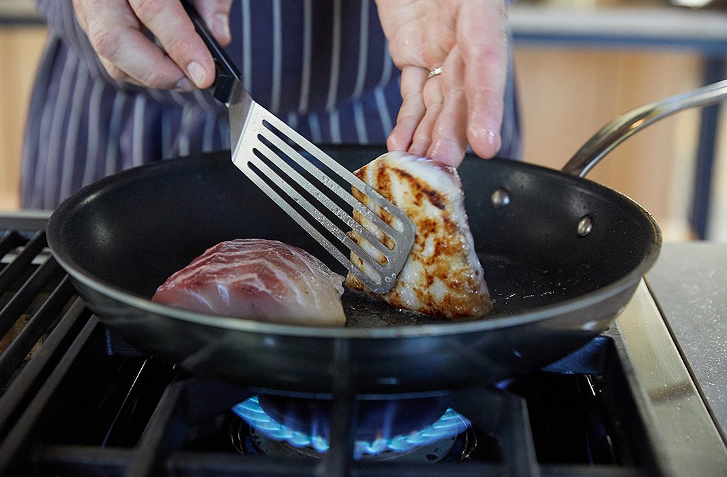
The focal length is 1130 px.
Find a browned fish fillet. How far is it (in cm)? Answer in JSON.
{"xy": [435, 240], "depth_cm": 61.4}
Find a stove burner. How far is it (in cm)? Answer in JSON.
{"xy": [361, 446], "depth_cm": 52.6}
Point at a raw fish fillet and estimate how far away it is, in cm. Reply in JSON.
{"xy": [258, 284], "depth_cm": 56.7}
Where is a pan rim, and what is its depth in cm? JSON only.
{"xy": [352, 333], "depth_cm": 46.6}
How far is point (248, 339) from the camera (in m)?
0.47
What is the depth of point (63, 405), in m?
0.52
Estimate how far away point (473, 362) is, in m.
0.49
